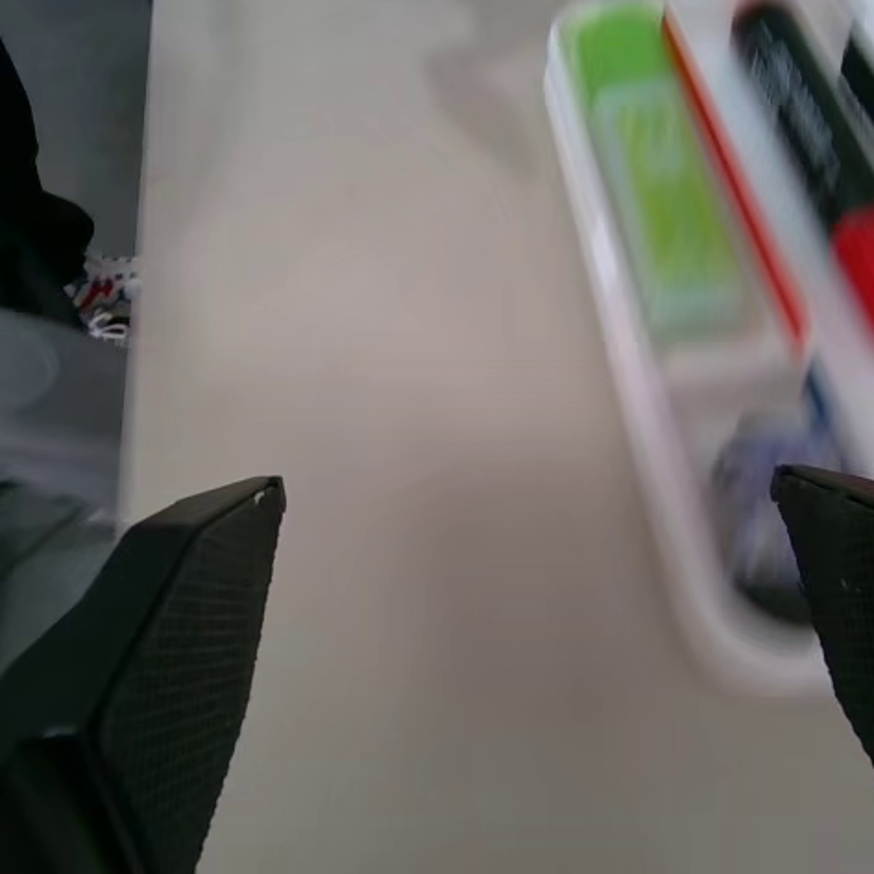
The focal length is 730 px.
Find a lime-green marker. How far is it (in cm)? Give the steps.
Position in the image: (647, 145)
Opposite edges: (609, 185), (705, 157)
Apparent size = sqrt((705 - 609)^2 + (185 - 157)^2) = 100 px
Actual size: about 2.6 cm
Distance = focal length * actual size / apparent size = 730 * 2.6 / 100 = 19.0 cm
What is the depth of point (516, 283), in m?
0.20
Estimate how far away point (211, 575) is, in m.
0.07
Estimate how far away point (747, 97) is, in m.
0.22
